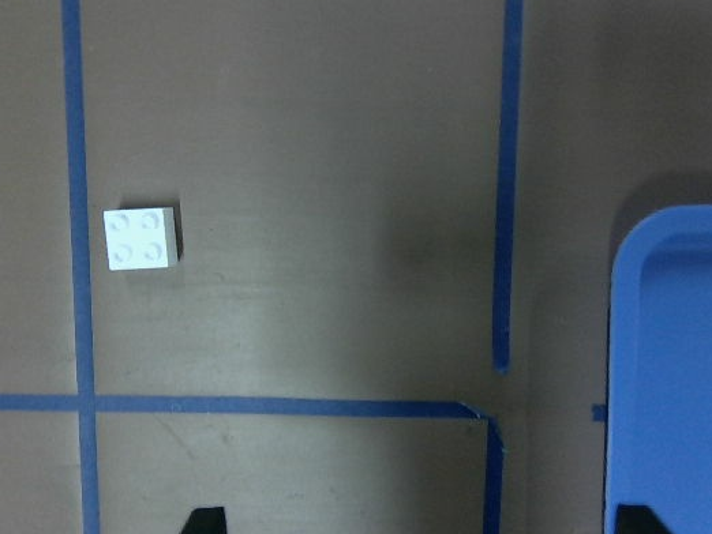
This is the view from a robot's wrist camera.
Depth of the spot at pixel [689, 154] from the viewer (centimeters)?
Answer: About 34.8 cm from the camera.
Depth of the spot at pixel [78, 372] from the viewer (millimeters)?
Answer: Somewhere near 373 mm.
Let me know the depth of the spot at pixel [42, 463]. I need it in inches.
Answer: 14.9 in, roughly.
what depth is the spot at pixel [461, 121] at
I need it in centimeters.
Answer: It's 35.1 cm away.
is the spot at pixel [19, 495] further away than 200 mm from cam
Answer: yes
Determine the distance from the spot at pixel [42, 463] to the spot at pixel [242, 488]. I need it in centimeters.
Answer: Best guess: 12.0 cm.
